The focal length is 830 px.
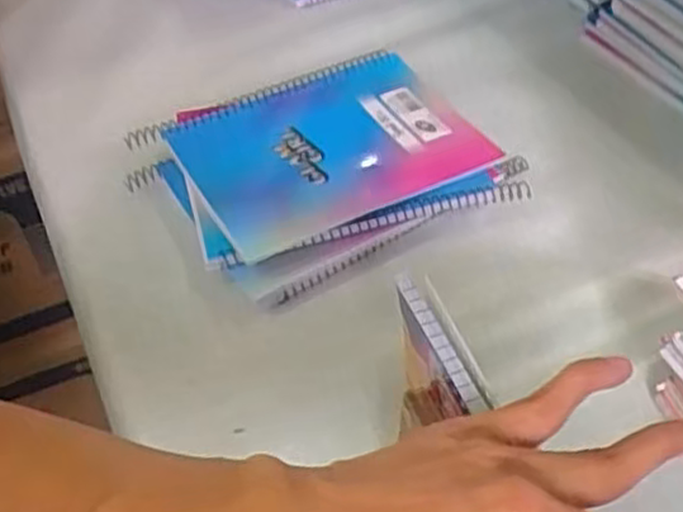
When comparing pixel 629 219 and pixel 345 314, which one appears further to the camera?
pixel 629 219

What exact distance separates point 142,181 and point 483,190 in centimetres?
24.0

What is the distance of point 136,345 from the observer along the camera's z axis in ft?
1.689

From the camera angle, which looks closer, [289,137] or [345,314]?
[345,314]

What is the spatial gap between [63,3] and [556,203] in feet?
1.786

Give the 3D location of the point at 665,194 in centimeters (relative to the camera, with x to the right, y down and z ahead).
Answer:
(22.9, -4.3, 57.7)

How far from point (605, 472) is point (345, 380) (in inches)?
9.49

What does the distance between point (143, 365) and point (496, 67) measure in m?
0.380

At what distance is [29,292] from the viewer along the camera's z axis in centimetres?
93.3

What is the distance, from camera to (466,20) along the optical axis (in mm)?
734

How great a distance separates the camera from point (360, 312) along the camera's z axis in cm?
51.0

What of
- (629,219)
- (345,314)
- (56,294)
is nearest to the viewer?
(345,314)

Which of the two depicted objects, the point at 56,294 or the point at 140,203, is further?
the point at 56,294

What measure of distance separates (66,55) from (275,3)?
0.209 metres

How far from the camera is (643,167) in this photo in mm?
603

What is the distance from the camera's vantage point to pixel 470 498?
234 millimetres

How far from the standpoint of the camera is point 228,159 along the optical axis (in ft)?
1.895

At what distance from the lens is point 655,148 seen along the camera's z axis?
61.3 cm

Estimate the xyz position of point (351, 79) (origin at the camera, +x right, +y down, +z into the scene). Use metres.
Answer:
(0.008, -0.137, 0.637)

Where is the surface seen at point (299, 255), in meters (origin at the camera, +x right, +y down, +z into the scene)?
(-0.027, -0.001, 0.533)

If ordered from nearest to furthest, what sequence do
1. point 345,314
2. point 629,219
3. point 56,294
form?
point 345,314 → point 629,219 → point 56,294

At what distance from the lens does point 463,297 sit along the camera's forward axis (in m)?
0.532

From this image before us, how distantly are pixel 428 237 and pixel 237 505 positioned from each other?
1.086 ft
